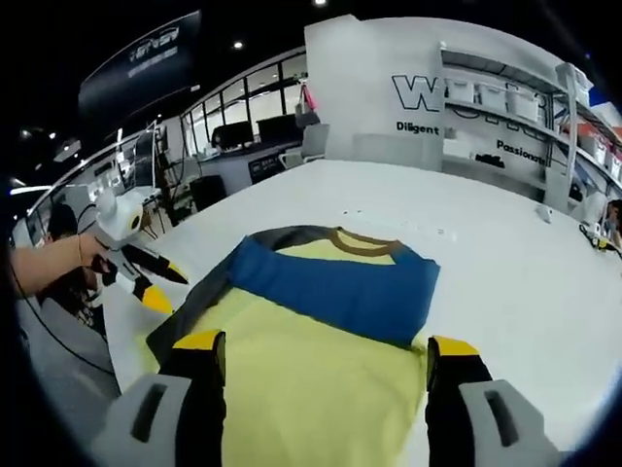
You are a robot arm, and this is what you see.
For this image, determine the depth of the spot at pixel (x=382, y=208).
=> 17.9 inches
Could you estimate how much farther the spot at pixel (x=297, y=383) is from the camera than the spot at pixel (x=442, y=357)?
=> 4.0 inches
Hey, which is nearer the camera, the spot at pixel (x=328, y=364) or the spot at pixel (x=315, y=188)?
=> The spot at pixel (x=328, y=364)
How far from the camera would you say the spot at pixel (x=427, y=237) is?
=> 13.4 inches
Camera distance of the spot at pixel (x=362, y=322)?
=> 8.9 inches
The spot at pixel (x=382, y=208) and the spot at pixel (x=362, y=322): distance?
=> 11.9 inches
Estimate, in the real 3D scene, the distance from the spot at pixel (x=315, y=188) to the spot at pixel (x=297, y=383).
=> 21.8 inches
